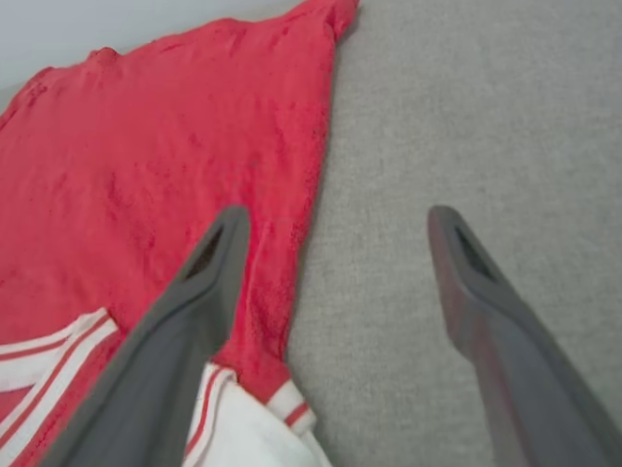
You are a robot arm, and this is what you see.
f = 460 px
### distance from camera to the spot at (325, 241) in cm? Tell me briefly.
The depth is 21.9 cm.

### Please tell me the depth of the spot at (172, 91) as seen from the camera. [cm] Tell me briefly.
33.6 cm from the camera.

### how far apart the spot at (503, 383) and the spot at (325, 241)
[cm] Tell me briefly.
My estimate is 15.2 cm.

### Need the farther of the spot at (445, 440) and the spot at (6, 402) from the camera. Tell me briefly.
The spot at (6, 402), by depth.

### What's the depth to the spot at (393, 228) in cm? Tell me briefly.
The spot at (393, 228) sits about 21.0 cm away.

### What's the range from the camera to the spot at (503, 383) in cm? Tell me briefly.
Roughly 6.9 cm.

### Length of the straight line joining the spot at (445, 440) and the spot at (393, 228) in cm? Tell me briefly.
I'd say 8.9 cm.

